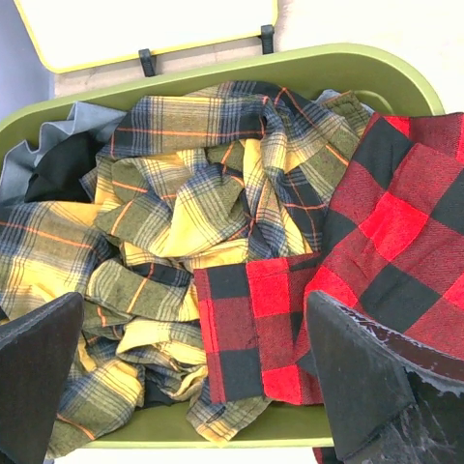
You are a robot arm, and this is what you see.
The depth at the bin at pixel 385,82 is 278 mm.
The cloth at pixel 62,166 is located 233 mm from the end effector's fingertips.
Measured against the claw, the bin at pixel 385,82 lies right.
